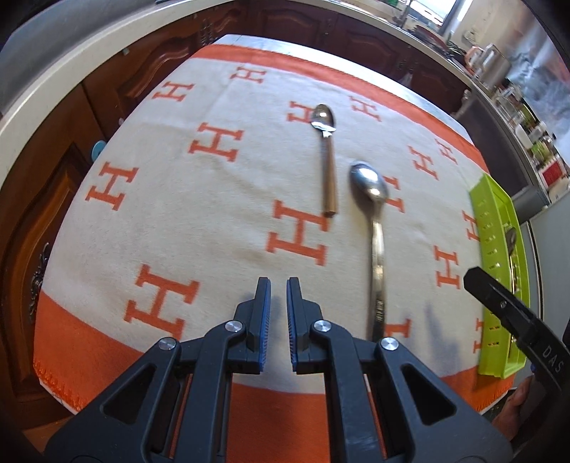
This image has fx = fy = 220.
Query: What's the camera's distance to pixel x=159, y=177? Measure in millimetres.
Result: about 163 millimeters
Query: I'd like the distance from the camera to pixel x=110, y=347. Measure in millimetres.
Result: about 100 millimeters
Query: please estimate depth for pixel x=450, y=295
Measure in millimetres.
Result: about 169 millimeters
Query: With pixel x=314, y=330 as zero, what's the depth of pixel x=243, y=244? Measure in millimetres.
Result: about 80 millimeters
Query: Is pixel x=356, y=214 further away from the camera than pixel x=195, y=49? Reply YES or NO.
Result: NO
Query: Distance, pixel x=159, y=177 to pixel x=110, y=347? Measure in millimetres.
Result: about 142 millimeters
